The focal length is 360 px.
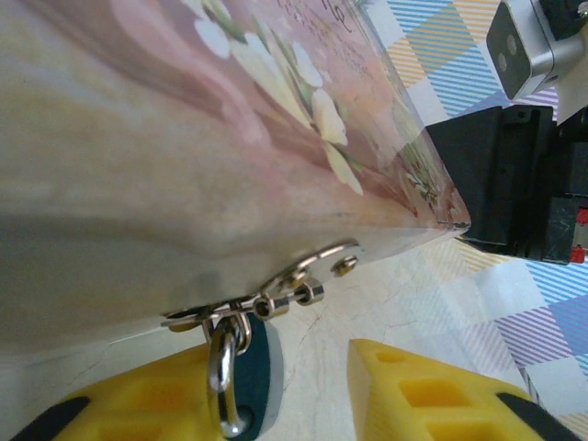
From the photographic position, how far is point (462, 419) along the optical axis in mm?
57

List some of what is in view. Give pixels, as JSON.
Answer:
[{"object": "small metal hasp", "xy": [294, 285]}, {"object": "tiny blue-grey padlock", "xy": [262, 377]}]

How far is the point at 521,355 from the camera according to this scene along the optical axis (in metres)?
0.60

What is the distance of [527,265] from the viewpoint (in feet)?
1.93

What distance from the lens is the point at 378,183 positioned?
8.0 centimetres

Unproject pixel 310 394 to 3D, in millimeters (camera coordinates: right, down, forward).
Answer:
(10, 75, 156)

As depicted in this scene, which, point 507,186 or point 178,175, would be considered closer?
point 178,175

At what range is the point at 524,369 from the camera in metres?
0.60

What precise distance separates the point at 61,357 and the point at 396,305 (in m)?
0.23

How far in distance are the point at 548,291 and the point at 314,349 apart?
0.58m

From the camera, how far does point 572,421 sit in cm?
57.8

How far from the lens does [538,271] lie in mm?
582

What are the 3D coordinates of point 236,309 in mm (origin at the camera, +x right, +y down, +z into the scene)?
(-11, 19, 78)

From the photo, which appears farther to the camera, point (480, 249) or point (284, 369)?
point (480, 249)

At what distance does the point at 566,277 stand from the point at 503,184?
21.40 inches

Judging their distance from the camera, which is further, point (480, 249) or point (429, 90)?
point (429, 90)

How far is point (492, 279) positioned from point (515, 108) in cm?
54.8

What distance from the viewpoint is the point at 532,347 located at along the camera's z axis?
1.955ft
